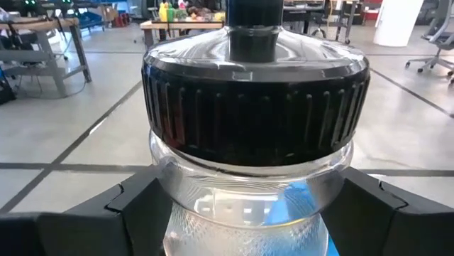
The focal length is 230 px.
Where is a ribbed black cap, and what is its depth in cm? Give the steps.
Location: (248, 124)
Endpoints: (253, 166), (255, 82)
Span in the image = sqrt((255 - 253)**2 + (166 - 82)**2) = 84 px
True span ~ 2.3 cm
Distance from the camera = focal length * true span / span in the image = 230 * 2.3 / 84 = 6.3 cm
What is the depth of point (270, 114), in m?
0.059
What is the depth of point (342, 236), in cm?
7.9
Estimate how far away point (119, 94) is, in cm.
291.7
